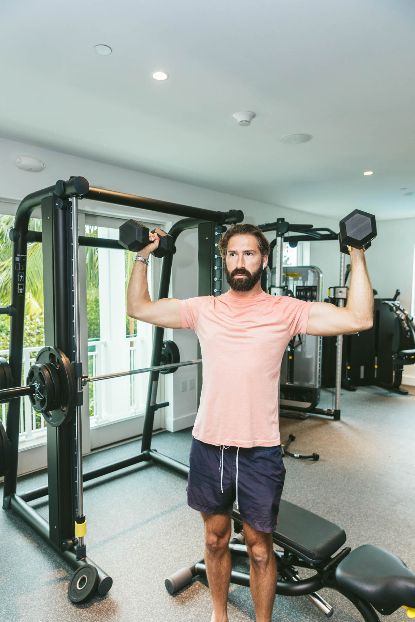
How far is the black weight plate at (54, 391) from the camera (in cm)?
178.5
